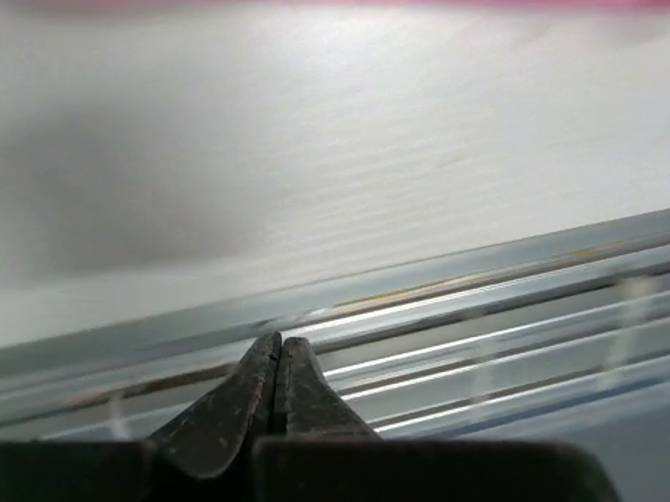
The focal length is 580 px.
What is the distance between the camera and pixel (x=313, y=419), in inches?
approximately 3.5 inches
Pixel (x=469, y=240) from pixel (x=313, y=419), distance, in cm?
approximately 12.5 centimeters
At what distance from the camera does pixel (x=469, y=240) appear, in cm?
approximately 19.9 centimeters
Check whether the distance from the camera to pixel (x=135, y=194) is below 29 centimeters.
yep
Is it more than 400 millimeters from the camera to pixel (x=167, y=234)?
nope
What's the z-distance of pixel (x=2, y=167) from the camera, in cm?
approximately 14.1 centimeters
